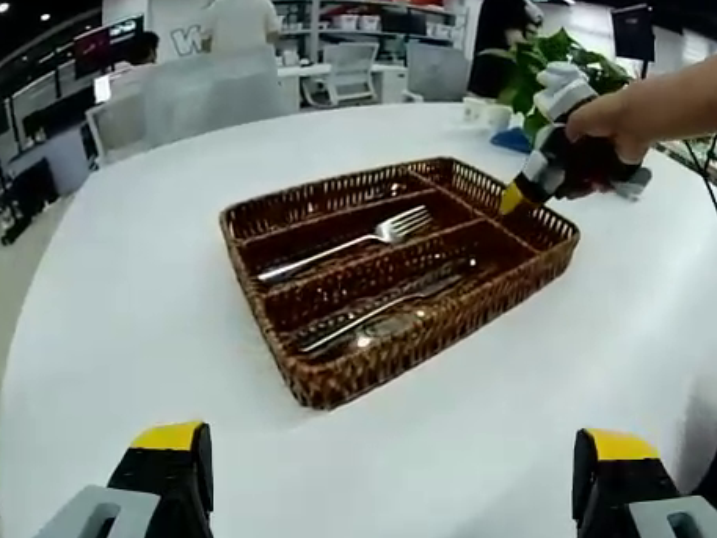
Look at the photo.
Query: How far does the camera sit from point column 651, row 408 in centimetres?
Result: 18.8
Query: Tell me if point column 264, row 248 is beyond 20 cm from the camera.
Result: Yes
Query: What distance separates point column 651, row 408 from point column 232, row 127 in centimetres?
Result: 106.2
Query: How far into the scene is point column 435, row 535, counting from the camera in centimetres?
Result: 14.8
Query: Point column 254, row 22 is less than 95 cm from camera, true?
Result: No
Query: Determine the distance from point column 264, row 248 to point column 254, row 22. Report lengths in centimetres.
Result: 209.4
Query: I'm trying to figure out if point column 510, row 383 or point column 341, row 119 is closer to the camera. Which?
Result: point column 510, row 383
